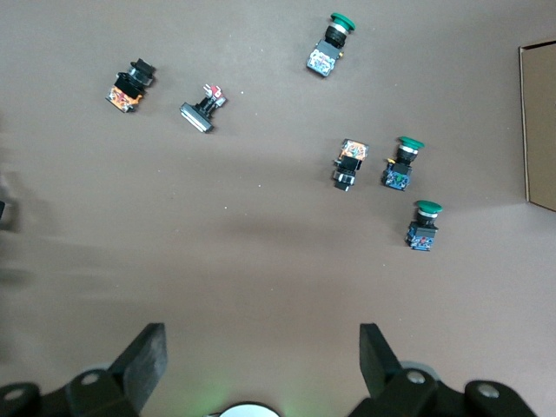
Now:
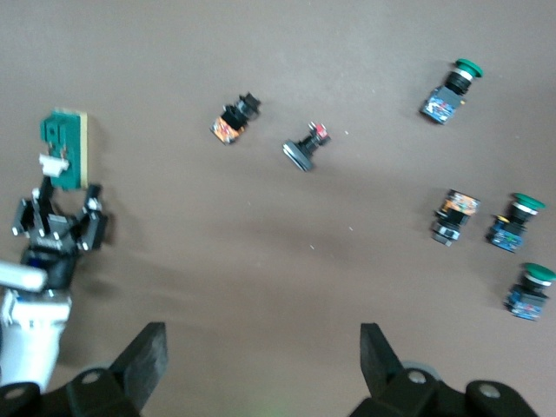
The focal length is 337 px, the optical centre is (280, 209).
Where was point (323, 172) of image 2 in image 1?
[225, 132]
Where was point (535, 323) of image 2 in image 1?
[430, 253]
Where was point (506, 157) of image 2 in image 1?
[389, 104]
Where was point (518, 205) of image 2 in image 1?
[402, 147]
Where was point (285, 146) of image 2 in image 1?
[183, 110]
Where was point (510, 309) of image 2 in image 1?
[409, 244]
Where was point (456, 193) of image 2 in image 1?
[348, 140]
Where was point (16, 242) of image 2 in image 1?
out of view
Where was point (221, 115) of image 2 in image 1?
[115, 84]
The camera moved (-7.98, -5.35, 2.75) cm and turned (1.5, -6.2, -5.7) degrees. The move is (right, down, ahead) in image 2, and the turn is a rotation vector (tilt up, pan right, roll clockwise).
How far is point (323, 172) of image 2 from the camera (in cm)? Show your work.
In image 1: (225, 132)
Lens distortion: small
Without the rotation = (225, 132) rotated by (-1.5, 6.2, 5.7) degrees = (269, 139)
Disparity in x = 269 - 323 = -54 px
Pixels from centre = 269 - 280 = -11 px
Depth = (focal length × move right - pixels from centre × move ahead) / disparity = (337 × (-7.98) - (-11) × 2.75) / (-54) = (-2689.26 - (-30.25)) / (-54) = -2659.01 / (-54) = 49.2 cm
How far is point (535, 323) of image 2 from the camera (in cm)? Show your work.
In image 1: (430, 253)
Lens distortion: small
Without the rotation = (430, 253) rotated by (-1.5, 6.2, 5.7) degrees = (471, 282)
Disparity in x = 471 - 535 = -64 px
Pixels from centre = 471 - 280 = 191 px
Depth = (focal length × move right - pixels from centre × move ahead) / disparity = (337 × (-7.98) - 191 × 2.75) / (-64) = (-2689.26 - 525.25) / (-64) = -3214.51 / (-64) = 50.2 cm
